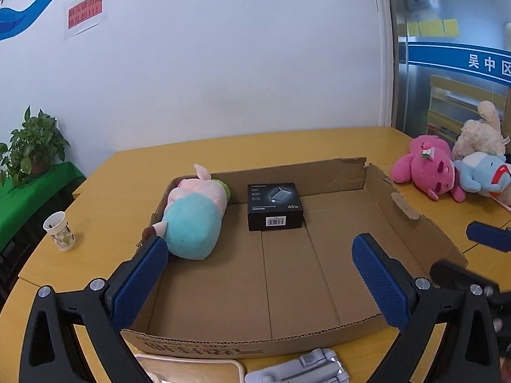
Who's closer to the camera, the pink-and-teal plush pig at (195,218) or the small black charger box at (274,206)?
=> The nearer one is the pink-and-teal plush pig.
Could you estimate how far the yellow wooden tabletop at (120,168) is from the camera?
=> 0.740 m from the camera.
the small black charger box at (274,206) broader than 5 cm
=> Yes.
